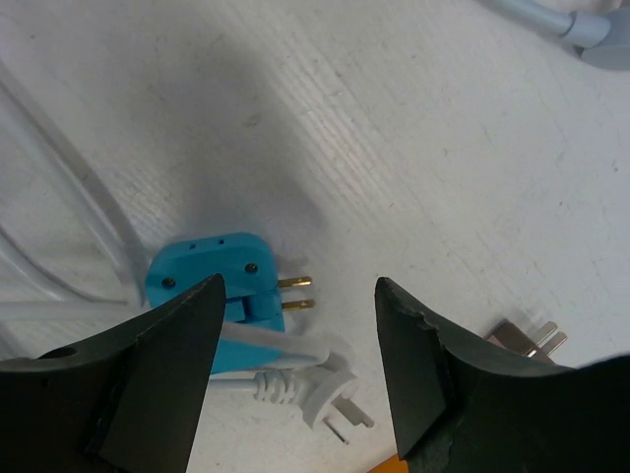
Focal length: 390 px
the blue square plug adapter located at [241, 256] left/right of gripper: Left.
tool tip to the blue square plug adapter located at [241, 256] along axis: 1.9 cm.
